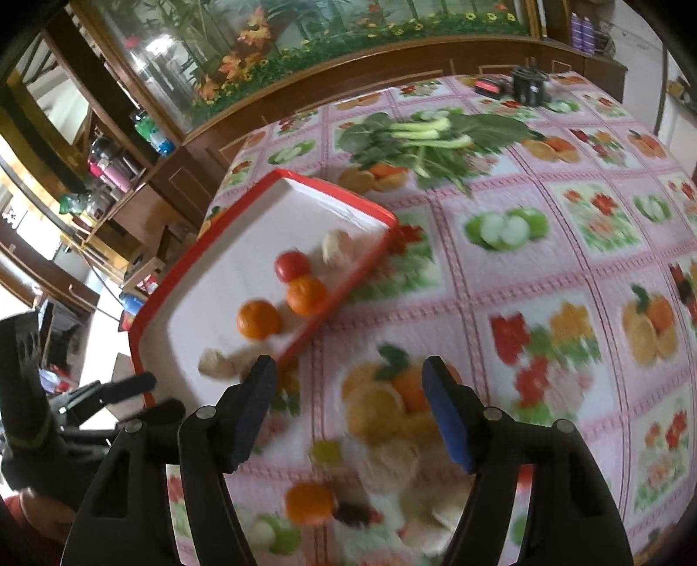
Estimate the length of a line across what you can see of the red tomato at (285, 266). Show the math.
Actual size ≈ 3.1 cm
Edges: (274, 271), (307, 258)
Size in pixels = √((307 − 274)² + (271 − 258)²) = 35 px
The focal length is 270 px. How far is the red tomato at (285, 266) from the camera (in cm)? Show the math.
Depth = focal length × actual size ÷ size in pixels = 270 × 3.1 ÷ 35 = 23.9 cm
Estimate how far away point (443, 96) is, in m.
0.346
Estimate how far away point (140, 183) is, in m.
0.953
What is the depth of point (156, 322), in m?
0.280
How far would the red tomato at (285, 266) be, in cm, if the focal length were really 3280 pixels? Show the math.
Depth = focal length × actual size ÷ size in pixels = 3280 × 3.1 ÷ 35 = 290.5 cm
